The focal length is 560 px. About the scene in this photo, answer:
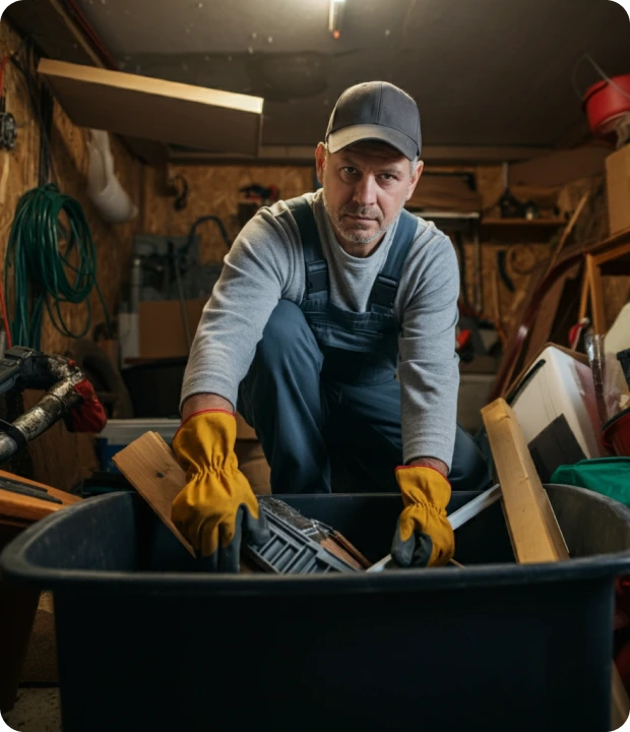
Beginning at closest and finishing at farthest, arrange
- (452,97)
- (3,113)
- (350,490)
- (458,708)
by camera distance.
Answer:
1. (458,708)
2. (350,490)
3. (3,113)
4. (452,97)

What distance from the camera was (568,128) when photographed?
329cm

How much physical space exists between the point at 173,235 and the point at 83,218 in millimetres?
1422

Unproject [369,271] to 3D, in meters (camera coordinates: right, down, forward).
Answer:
(0.11, -0.19, 1.12)

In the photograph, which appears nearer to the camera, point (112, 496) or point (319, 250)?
point (112, 496)

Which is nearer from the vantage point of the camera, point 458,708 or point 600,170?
point 458,708

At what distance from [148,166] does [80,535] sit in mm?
3416

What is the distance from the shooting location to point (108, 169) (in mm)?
2613

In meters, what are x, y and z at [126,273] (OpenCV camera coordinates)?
(-1.10, -0.54, 3.30)

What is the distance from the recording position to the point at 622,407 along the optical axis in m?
1.26

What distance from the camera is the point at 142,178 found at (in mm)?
3590

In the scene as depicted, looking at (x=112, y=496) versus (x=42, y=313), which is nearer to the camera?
(x=112, y=496)

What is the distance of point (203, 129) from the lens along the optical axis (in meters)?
2.45

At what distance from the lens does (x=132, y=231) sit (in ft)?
11.2

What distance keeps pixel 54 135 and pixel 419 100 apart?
178cm

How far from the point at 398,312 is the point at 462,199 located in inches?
105

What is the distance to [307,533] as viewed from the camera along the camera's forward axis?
835 mm

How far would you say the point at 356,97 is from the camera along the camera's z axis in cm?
102

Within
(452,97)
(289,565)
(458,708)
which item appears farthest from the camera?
(452,97)

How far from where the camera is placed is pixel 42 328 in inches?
85.3

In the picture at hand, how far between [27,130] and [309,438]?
1720mm

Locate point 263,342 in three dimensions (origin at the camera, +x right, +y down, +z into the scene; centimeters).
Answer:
(-10, -5, 111)

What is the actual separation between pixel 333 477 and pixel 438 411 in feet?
1.46
